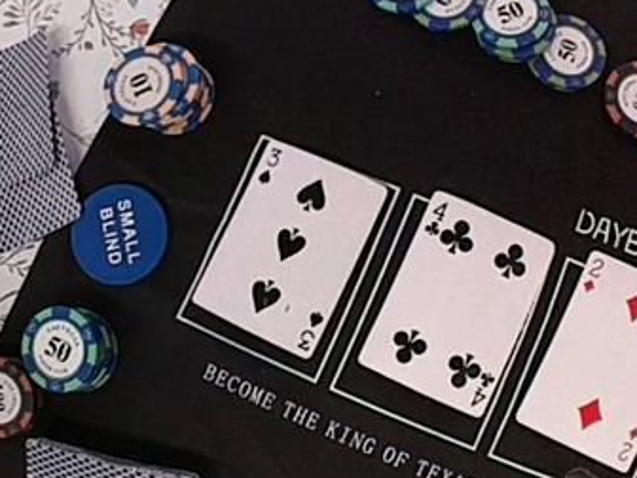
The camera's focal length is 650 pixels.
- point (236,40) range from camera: 0.313 m
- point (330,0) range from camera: 0.311 m
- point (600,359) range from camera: 0.268 m
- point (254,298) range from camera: 0.286 m
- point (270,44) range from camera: 0.311 m
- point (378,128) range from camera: 0.299 m
